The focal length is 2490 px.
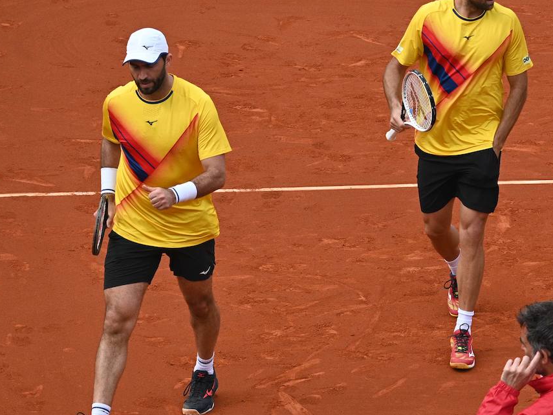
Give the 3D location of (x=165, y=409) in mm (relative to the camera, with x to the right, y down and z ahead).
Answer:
(-672, 1227, 15165)

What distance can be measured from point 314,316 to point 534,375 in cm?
824

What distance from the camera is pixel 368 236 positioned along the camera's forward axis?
63.9ft

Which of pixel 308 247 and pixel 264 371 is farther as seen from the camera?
pixel 308 247

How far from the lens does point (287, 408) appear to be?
1514 cm

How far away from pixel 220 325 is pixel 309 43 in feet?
37.7

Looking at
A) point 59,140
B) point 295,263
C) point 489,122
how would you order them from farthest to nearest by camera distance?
point 59,140 → point 295,263 → point 489,122

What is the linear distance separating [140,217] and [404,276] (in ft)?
15.6

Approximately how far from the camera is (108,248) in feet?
46.4

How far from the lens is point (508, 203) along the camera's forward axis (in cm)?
2045

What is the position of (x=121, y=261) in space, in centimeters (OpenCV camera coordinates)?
(-86, 30, 1390)

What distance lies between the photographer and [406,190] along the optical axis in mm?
21030

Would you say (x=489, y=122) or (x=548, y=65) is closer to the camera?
(x=489, y=122)

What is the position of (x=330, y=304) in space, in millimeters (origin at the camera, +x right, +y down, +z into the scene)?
(384, 685, 17591)

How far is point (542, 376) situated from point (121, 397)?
664cm

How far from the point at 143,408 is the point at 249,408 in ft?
2.11

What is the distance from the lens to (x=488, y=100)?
51.3 feet

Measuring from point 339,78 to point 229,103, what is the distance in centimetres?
152

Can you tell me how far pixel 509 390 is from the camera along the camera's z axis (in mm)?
9057

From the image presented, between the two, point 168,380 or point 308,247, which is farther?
point 308,247

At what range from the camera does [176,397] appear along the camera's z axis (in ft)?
50.6

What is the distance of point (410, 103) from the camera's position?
15.9 meters

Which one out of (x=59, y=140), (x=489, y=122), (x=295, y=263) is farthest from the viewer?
(x=59, y=140)
